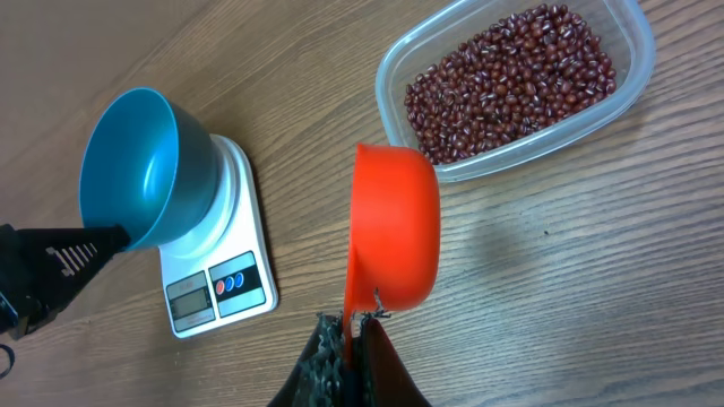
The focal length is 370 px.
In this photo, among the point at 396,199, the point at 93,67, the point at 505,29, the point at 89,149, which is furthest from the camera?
the point at 93,67

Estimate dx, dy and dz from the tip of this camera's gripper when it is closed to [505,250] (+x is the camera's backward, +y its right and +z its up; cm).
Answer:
(-18.4, 11.2, -0.2)

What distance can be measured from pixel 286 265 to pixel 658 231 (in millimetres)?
306

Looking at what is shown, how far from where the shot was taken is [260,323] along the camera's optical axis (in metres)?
0.38

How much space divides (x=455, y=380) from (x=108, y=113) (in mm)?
417

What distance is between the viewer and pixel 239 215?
1.269 feet

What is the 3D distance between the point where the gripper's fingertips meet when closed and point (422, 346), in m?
0.23

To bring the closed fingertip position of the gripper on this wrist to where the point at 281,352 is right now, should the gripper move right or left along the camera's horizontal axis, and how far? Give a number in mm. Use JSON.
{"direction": "left", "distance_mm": 77}

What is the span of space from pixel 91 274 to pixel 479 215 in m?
0.32

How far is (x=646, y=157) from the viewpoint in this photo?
246 millimetres

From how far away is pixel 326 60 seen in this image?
15.53 inches

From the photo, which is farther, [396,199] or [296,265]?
[296,265]

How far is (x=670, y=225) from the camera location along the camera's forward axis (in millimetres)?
234

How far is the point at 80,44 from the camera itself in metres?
0.54

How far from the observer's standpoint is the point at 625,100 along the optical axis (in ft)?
0.65

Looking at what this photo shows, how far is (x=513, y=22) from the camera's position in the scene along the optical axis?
255mm

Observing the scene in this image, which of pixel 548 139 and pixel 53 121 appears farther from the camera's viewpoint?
pixel 53 121

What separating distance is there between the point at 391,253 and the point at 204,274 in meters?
0.36

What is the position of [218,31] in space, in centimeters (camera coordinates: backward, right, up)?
(-49.4, -19.0, 23.2)

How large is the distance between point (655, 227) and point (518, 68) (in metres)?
0.14

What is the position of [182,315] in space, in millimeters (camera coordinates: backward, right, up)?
(-412, -199, -129)

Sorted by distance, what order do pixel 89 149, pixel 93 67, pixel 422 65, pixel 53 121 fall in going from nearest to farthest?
pixel 422 65
pixel 89 149
pixel 93 67
pixel 53 121

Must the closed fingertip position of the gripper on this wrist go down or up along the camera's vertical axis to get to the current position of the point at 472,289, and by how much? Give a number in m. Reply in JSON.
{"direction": "down", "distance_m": 0.034}

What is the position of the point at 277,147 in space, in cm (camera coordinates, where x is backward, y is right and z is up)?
(-40.8, -9.0, 6.0)

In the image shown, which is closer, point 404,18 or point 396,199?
point 396,199

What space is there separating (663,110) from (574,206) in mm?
84

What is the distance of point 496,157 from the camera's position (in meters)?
0.22
